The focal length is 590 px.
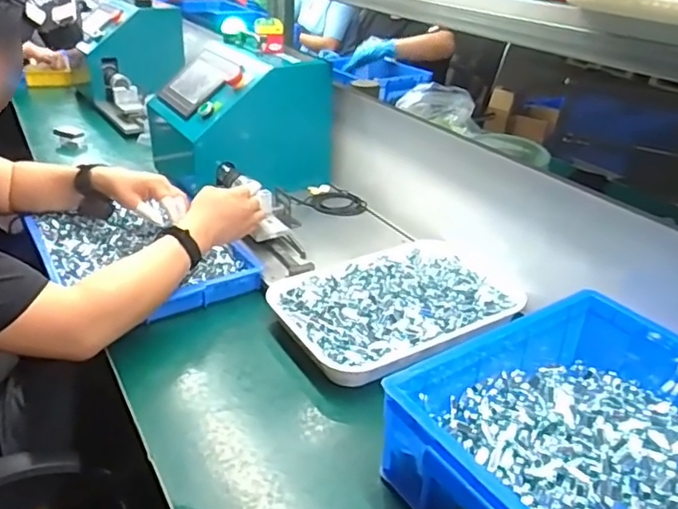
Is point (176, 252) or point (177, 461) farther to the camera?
point (176, 252)

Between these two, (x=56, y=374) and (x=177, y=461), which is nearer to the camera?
(x=177, y=461)

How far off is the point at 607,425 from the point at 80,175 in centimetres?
88.6

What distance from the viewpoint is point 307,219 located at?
1.118 metres

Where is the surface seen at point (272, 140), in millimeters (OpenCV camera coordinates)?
(-132, -227, 1165)

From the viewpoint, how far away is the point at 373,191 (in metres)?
1.228

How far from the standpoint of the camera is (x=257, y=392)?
75.2 cm

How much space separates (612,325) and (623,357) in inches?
1.57

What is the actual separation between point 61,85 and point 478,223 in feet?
5.287

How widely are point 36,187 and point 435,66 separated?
1528mm

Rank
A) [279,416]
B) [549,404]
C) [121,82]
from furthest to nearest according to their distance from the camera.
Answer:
[121,82] → [279,416] → [549,404]

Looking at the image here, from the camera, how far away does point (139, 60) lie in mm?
1745

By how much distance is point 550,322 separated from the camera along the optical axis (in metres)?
0.711

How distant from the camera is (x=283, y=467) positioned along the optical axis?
650 mm

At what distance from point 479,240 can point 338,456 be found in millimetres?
496

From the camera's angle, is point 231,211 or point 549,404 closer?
point 549,404

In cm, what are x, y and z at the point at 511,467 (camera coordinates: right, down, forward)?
(16.6, 20.4, 56.3)

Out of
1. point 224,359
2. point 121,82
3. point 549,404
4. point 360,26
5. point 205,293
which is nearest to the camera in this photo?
point 549,404

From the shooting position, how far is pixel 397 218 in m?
1.196

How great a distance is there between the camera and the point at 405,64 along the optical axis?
1.884m

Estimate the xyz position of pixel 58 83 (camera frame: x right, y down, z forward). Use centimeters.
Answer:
(-94.2, -57.5, 197.2)

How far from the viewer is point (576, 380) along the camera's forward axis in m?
0.659

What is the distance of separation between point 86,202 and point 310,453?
635mm
